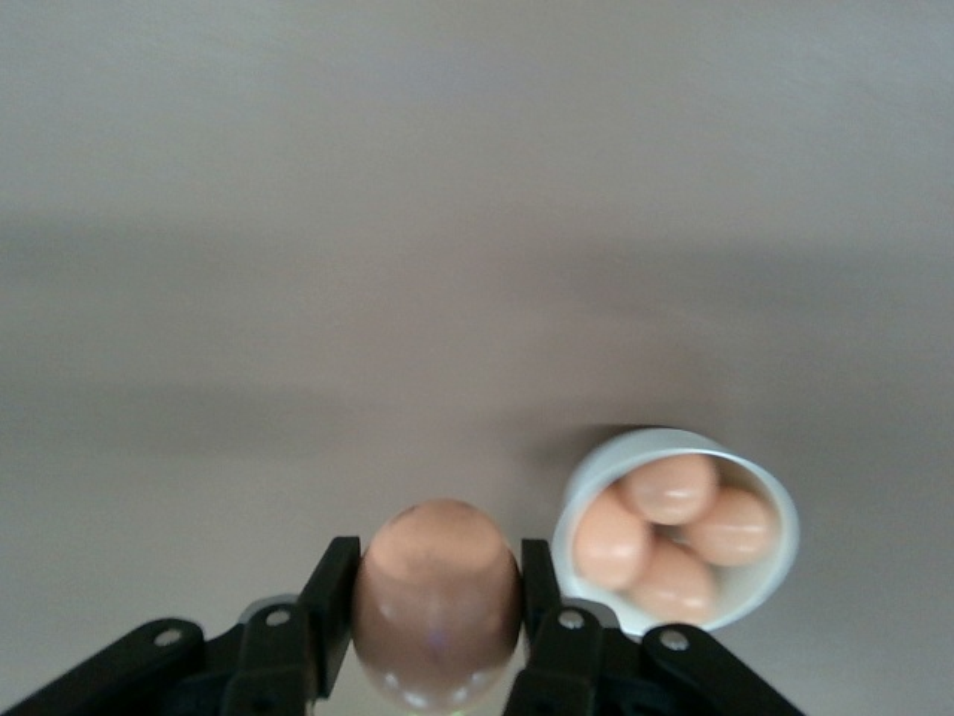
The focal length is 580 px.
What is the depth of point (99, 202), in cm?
27.6
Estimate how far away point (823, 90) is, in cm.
25.6
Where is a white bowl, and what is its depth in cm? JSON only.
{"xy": [747, 585], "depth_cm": 30.7}
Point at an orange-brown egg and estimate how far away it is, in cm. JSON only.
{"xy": [734, 533], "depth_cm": 29.1}
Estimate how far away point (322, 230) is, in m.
0.280
